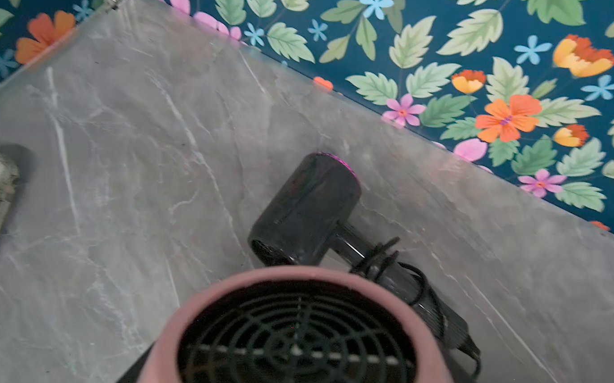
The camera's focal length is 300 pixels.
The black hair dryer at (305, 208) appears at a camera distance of 29 centimeters.
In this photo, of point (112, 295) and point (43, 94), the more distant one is point (43, 94).
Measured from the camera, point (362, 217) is 38 centimeters away.
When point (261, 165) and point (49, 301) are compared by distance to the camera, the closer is point (49, 301).
